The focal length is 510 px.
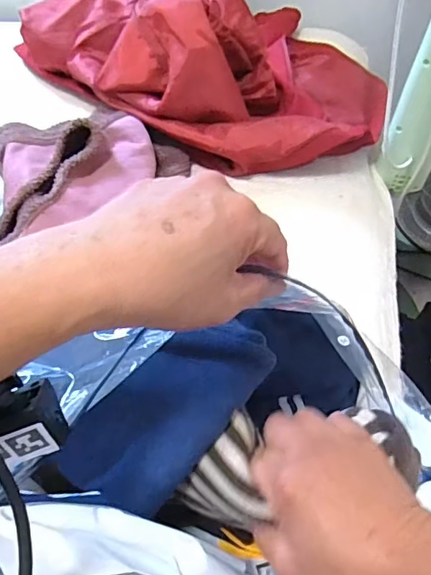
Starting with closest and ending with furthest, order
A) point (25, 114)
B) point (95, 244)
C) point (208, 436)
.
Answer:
point (95, 244) → point (208, 436) → point (25, 114)

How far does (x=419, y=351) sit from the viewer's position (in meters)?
1.105

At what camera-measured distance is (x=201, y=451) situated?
328mm

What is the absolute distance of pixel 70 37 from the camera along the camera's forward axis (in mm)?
903

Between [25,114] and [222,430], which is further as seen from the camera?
[25,114]

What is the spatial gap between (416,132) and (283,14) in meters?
0.411

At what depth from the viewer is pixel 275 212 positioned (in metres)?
0.757

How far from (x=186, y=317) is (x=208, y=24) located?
0.594m

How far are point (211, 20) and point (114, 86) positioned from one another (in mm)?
183

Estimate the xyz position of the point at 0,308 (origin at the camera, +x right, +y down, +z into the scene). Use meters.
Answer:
(-0.083, 0.008, 0.199)

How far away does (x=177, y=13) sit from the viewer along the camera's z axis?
2.341 ft

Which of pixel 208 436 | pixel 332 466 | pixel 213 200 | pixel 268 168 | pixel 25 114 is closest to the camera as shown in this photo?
pixel 213 200

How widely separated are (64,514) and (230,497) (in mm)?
105

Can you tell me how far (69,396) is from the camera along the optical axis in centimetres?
32.0

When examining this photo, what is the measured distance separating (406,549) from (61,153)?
2.095 feet

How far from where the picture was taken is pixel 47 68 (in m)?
0.922

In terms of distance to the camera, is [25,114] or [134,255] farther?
[25,114]

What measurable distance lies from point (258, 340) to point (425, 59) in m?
0.529

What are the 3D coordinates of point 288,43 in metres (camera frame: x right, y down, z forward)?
(0.132, -0.442, 0.941)

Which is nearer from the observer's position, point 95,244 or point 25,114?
point 95,244

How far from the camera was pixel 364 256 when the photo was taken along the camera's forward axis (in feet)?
2.364

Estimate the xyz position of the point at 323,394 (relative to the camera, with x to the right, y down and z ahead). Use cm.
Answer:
(11.4, 11.4, 53.1)

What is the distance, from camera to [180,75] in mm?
722
